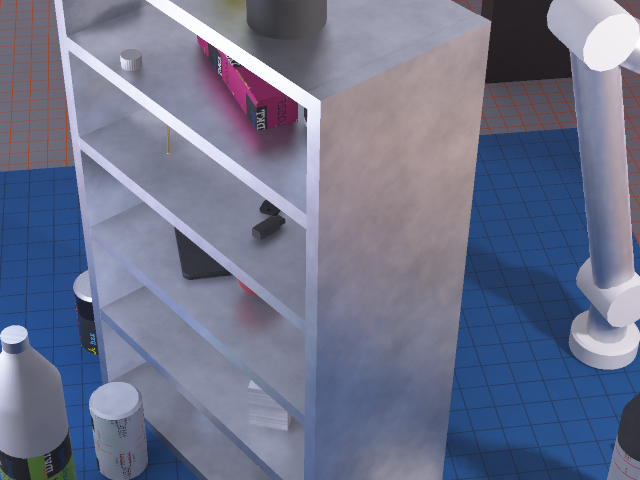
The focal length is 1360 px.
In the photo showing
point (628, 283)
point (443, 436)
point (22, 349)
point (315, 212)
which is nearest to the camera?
point (315, 212)

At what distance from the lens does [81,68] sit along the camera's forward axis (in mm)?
1553

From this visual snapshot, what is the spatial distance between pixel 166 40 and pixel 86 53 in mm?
89

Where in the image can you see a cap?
[131, 60]

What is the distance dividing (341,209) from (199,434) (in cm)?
61.7

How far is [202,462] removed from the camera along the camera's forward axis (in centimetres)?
175.5

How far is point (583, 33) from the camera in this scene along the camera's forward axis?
1526mm

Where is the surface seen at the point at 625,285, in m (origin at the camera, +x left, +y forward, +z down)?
(-0.413, 1.833, 0.061)

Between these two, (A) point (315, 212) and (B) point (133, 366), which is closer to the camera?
(A) point (315, 212)

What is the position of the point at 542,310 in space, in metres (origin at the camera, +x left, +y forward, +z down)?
(-0.330, 2.014, 0.105)

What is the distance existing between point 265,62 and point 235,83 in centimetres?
18.9

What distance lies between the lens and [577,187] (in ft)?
7.378

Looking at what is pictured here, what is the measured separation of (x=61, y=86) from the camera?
13.133ft

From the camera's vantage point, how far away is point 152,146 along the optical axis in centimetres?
159.0

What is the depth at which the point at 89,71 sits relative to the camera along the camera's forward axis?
1563mm

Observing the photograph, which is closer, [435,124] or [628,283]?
[435,124]

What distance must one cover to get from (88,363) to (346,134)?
0.822m

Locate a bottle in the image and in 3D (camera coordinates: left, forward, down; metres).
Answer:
(32, 414), at (0.325, 1.534, 0.197)

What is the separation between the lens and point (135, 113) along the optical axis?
164.2cm
